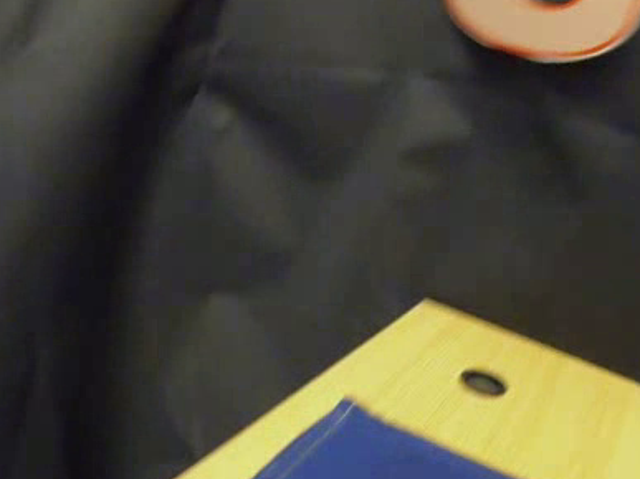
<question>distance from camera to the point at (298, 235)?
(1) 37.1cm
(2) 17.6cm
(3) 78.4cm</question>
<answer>(3) 78.4cm</answer>
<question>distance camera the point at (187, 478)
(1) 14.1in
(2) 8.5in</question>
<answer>(1) 14.1in</answer>
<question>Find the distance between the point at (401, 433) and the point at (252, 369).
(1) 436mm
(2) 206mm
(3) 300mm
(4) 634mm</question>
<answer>(1) 436mm</answer>
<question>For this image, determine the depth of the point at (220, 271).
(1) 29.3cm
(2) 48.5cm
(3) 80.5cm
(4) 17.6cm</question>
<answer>(3) 80.5cm</answer>
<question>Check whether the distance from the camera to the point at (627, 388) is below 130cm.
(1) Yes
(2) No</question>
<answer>(1) Yes</answer>
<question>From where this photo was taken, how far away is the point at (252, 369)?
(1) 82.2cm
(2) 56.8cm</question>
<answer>(1) 82.2cm</answer>
